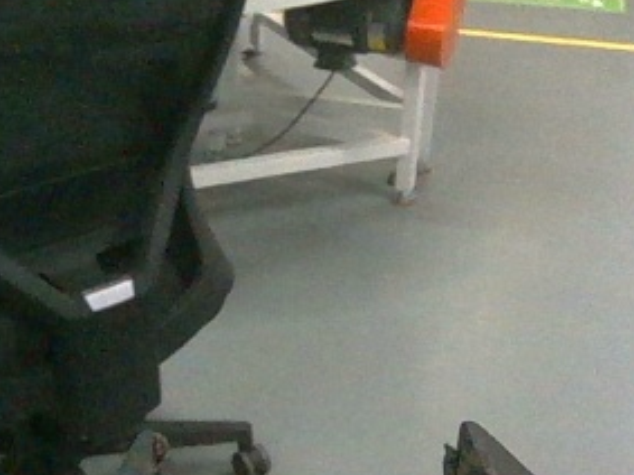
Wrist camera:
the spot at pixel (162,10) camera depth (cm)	93
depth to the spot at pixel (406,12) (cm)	200
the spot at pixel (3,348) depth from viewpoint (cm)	97
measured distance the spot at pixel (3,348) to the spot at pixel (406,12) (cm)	131
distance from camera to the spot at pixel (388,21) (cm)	201
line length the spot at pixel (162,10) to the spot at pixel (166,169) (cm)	18
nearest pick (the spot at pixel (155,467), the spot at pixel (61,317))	spot at pixel (155,467)
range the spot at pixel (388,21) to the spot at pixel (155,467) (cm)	199
